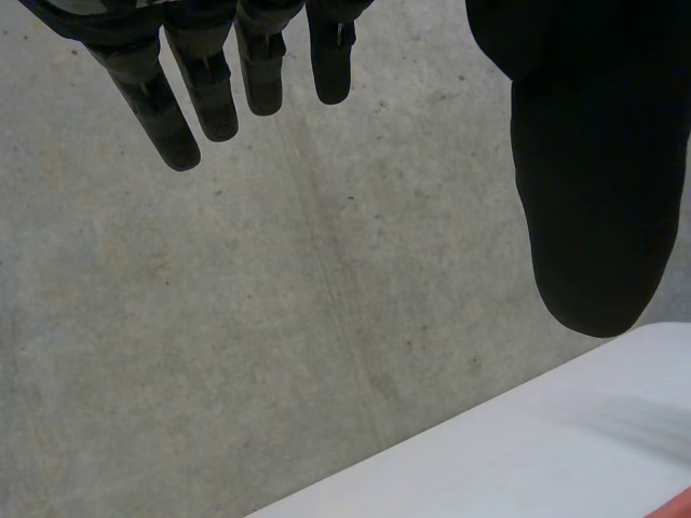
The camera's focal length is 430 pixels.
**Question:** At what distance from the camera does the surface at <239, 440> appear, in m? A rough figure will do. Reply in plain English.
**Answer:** The z-distance from the camera to the surface at <239, 440> is 0.65 meters.

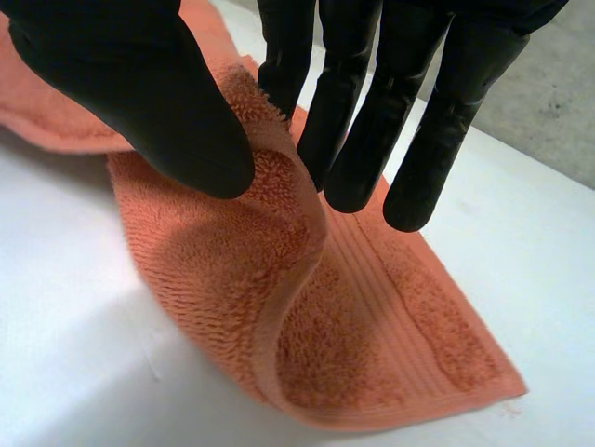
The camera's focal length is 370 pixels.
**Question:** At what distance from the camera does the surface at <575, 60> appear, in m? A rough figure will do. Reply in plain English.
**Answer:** The z-distance from the camera to the surface at <575, 60> is 0.50 meters.

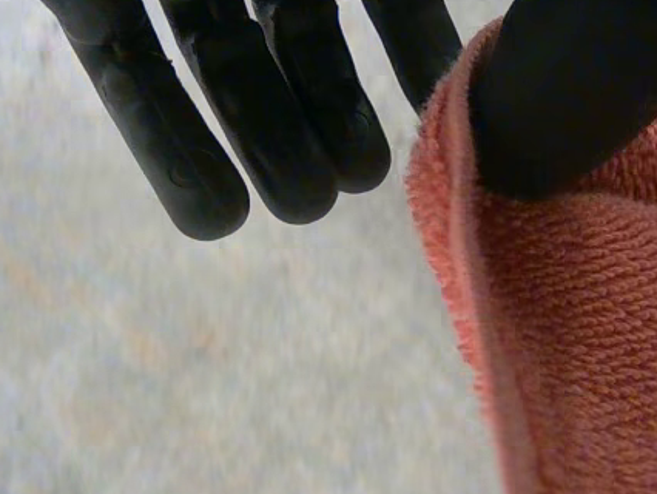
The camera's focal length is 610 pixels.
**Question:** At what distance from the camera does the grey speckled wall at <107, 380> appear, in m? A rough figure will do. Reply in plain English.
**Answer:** The z-distance from the camera to the grey speckled wall at <107, 380> is 0.67 meters.

